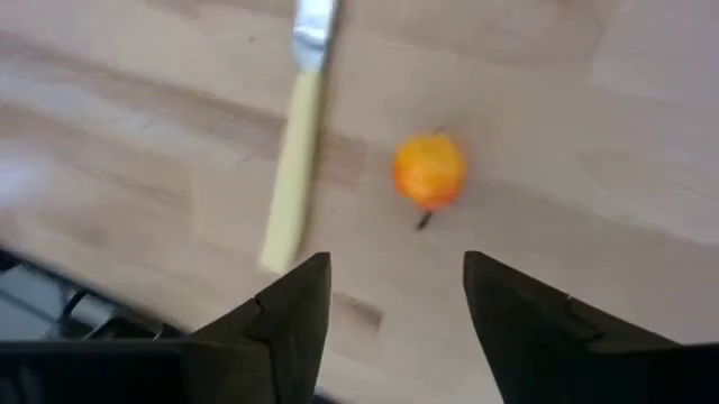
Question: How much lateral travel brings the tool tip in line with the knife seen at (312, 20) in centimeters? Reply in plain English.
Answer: The left/right displacement of the knife relative to the tool tip is 3.2 centimetres to the left.

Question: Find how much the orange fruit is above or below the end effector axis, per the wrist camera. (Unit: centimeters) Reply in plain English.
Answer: On the wrist cam picture, the orange fruit is away from where the fingers aim, vertically, by 1.9 centimetres up.

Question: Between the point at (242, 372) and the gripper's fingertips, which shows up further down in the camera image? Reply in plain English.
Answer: In the camera image, the point at (242, 372) appears further down.

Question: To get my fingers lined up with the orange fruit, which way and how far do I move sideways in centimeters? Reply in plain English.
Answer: The TCP must translate sideways to align with the orange fruit, by 1.7 centimetres to the right.

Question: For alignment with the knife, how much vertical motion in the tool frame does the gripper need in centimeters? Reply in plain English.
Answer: On the wrist cam picture, the knife is away from where the fingers aim, vertically, by 7.5 centimetres up.

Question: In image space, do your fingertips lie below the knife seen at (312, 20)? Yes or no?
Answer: Yes.

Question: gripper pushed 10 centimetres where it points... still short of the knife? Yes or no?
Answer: No

